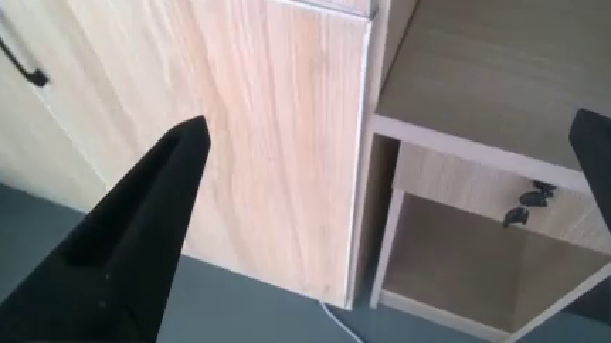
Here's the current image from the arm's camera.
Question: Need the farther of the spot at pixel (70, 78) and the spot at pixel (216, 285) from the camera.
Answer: spot at pixel (216, 285)

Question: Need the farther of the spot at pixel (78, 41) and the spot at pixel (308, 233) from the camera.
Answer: spot at pixel (308, 233)

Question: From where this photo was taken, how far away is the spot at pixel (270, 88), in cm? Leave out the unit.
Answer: 45.9

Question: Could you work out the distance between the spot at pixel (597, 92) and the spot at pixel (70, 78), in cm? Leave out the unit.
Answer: 61.6

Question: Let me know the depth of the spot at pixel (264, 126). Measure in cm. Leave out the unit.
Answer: 52.0

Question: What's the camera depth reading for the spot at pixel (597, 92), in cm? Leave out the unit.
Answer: 44.4

